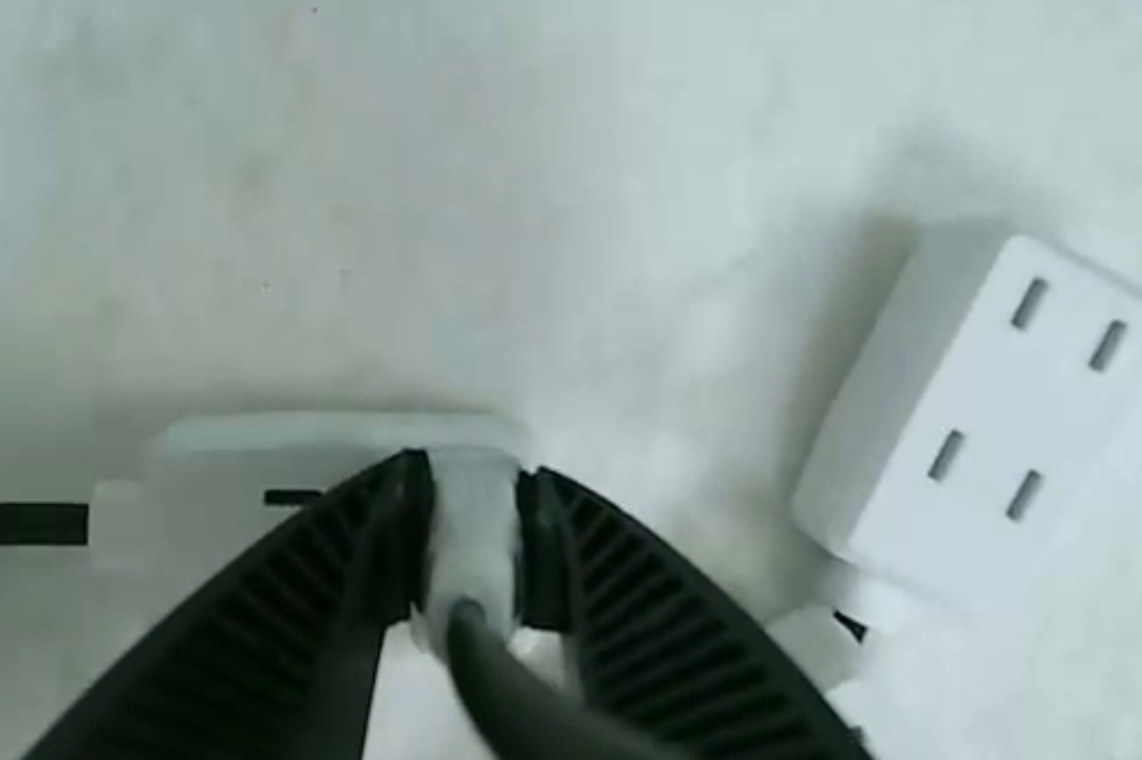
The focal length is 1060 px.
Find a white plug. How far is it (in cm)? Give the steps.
Position in the image: (1007, 357)
Edges: (873, 622), (1068, 253)
Size in pixels = √((1068 − 873)² + (622 − 253)²) = 417 px
Physical size ≈ 5.4 cm
Depth = focal length × physical size / size in pixels = 1060 × 5.4 / 417 = 13.7 cm
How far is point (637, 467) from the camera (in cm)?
15.0
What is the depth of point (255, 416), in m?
0.15
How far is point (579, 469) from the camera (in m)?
0.15
